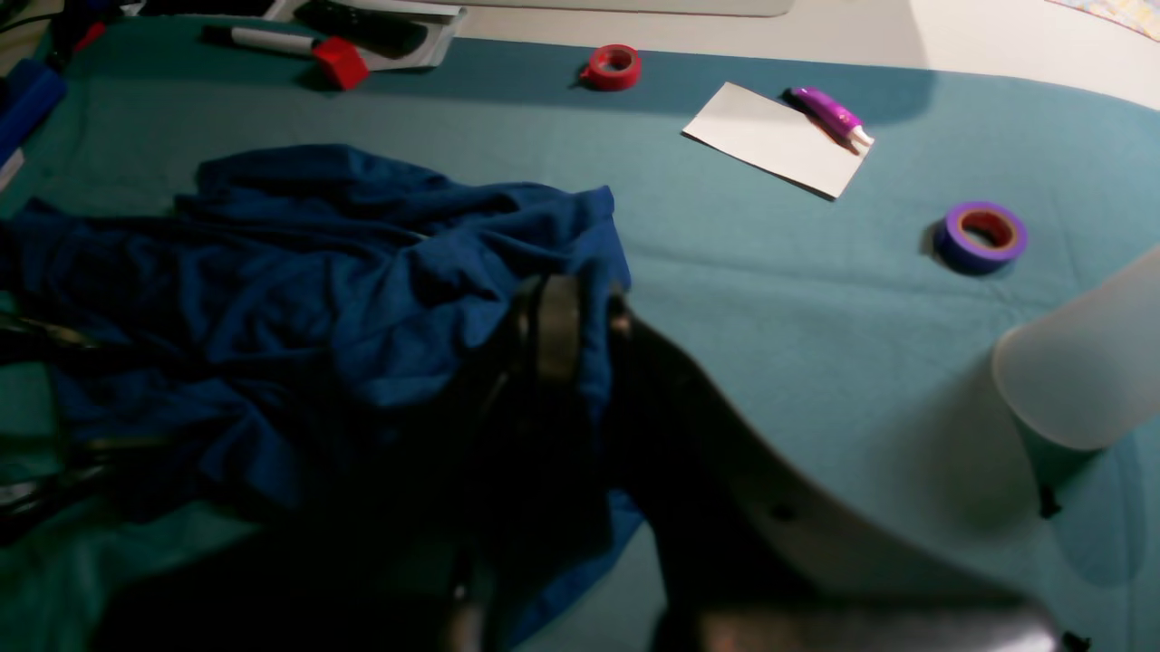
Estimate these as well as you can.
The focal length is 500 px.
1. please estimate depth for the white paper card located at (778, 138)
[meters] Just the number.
0.404
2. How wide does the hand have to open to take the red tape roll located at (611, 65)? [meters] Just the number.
0.050
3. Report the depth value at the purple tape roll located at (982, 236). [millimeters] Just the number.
343
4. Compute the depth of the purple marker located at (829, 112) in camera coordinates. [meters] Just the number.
0.401
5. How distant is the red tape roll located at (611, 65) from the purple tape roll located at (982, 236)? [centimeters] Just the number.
32.8
